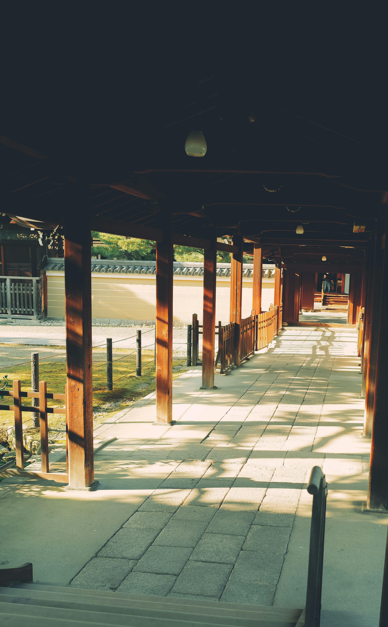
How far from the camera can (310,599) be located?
2.08 metres

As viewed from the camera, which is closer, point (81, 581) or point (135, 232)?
point (81, 581)

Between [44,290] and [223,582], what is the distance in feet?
60.1

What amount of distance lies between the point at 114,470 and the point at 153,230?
268 centimetres

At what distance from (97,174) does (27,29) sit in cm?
127

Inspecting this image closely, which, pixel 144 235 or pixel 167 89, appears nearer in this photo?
pixel 167 89

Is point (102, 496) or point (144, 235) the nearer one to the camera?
point (102, 496)

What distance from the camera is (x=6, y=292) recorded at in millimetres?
19773

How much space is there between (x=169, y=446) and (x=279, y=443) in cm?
123

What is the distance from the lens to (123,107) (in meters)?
4.13

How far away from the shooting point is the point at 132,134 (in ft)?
13.4

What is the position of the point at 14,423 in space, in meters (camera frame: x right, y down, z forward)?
(-2.22, 1.35, 6.49)

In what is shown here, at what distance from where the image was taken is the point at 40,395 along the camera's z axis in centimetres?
446

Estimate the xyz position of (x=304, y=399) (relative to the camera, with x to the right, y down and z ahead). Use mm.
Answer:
(1690, 1310, 7944)

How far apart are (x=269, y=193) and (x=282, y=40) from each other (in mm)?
2854

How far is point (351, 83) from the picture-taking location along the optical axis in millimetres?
3372

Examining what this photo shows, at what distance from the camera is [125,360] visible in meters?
12.3

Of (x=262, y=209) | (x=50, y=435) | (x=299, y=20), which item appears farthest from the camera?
(x=262, y=209)

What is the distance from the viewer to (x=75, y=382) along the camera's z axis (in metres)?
4.30

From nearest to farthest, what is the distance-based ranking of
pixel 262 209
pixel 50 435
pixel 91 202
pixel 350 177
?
pixel 350 177, pixel 91 202, pixel 50 435, pixel 262 209

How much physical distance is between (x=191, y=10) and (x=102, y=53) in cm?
84

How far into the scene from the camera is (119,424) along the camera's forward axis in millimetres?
6537

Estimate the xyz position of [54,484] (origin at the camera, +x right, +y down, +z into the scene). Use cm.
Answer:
(-121, 148, 454)
